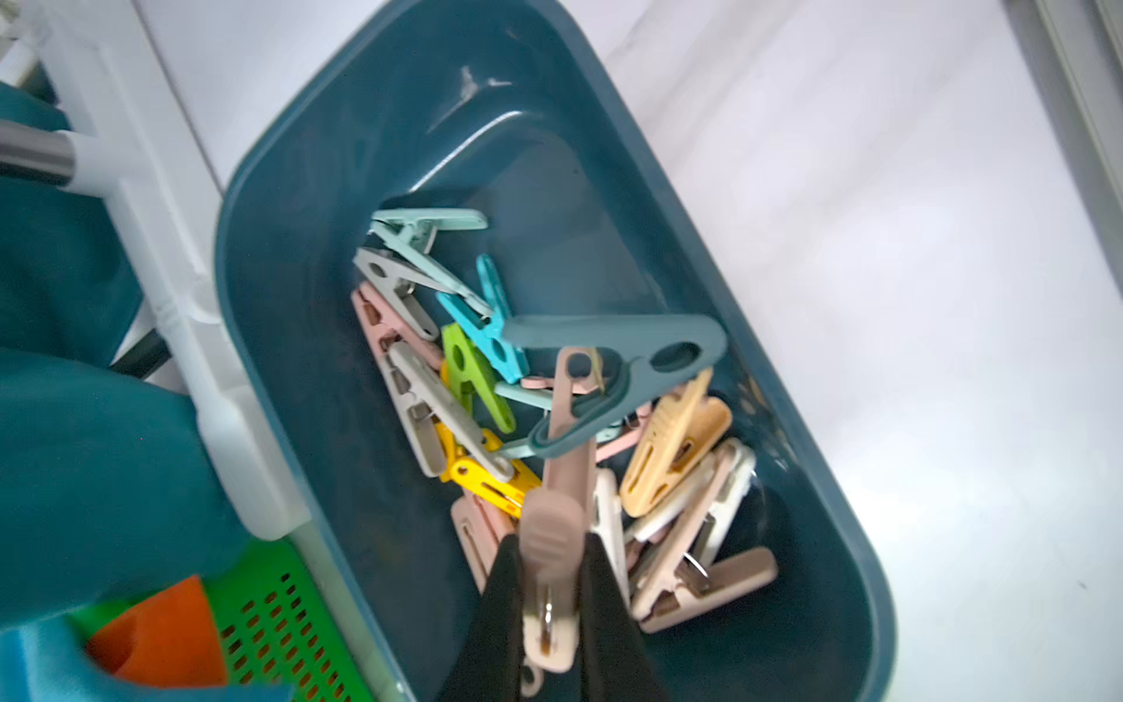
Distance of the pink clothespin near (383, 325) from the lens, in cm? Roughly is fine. 19 centimetres.
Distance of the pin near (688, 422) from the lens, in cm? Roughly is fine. 14 centimetres.
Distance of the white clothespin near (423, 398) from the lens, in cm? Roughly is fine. 18 centimetres.
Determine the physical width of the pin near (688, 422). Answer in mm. 25 millimetres.
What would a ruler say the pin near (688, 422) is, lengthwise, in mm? 54 millimetres.
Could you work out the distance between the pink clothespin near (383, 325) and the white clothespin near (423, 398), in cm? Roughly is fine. 4 centimetres.
